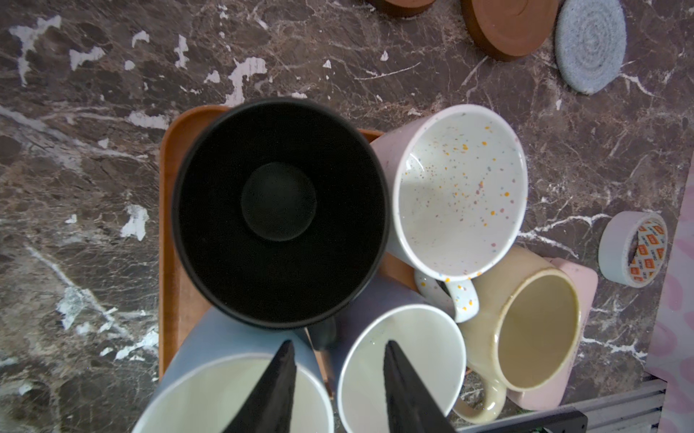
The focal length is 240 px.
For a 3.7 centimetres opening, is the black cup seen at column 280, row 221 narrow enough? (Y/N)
N

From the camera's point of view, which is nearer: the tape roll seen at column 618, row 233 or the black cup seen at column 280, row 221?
black cup

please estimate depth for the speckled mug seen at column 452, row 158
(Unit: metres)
0.170

